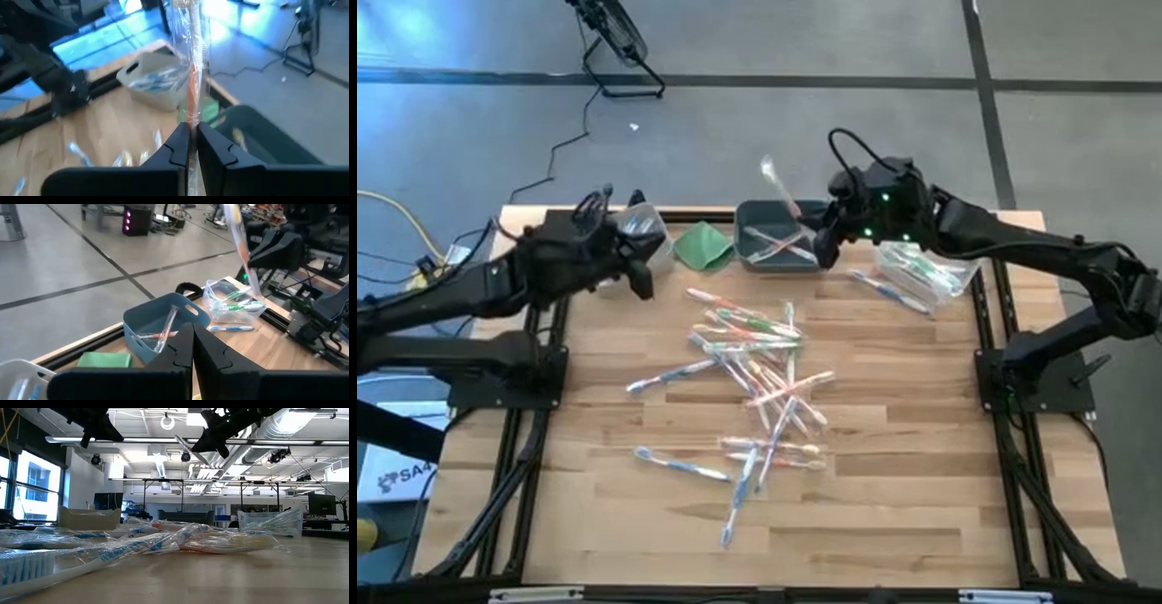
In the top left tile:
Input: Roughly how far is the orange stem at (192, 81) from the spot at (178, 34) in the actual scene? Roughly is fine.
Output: ~0.03 metres.
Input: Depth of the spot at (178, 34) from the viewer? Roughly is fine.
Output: ~0.10 metres.
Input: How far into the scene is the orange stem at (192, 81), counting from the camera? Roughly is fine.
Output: ~0.10 metres.
